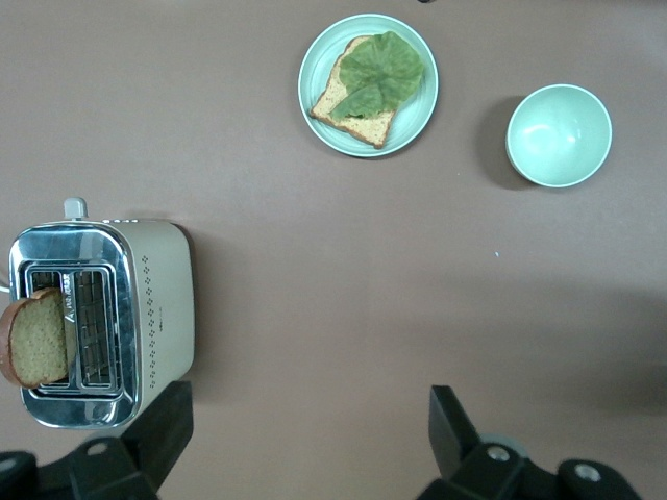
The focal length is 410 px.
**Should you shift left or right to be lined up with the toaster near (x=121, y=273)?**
left

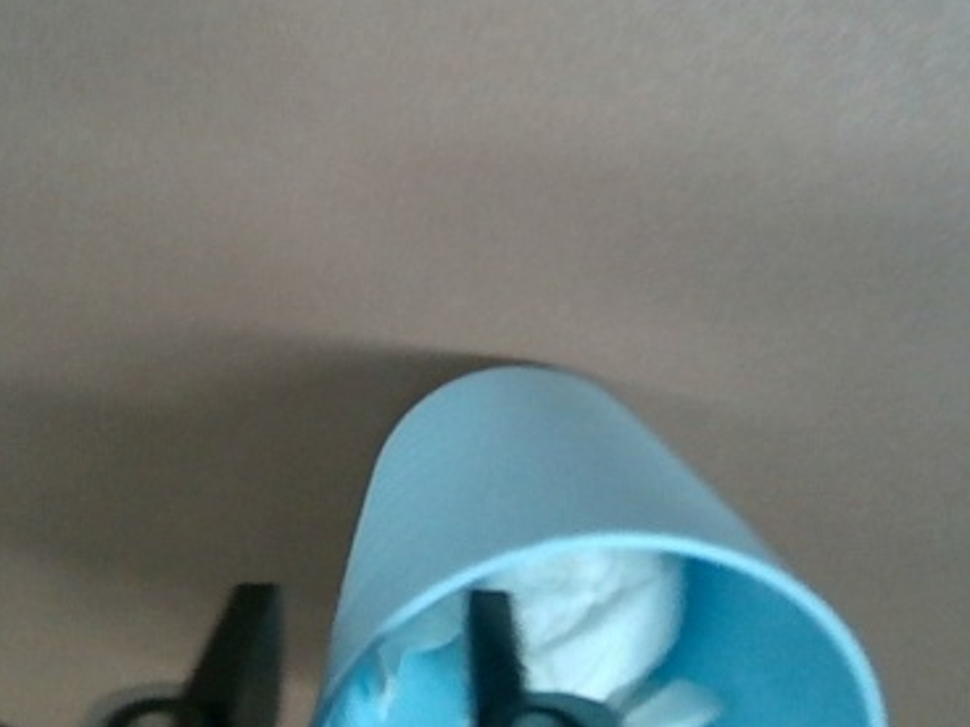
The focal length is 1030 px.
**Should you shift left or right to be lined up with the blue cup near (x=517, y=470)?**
right

